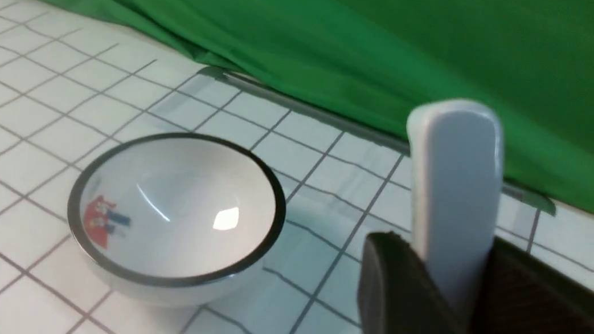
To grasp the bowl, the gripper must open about 10.9 centimeters.
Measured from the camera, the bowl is 31.2 centimeters away.
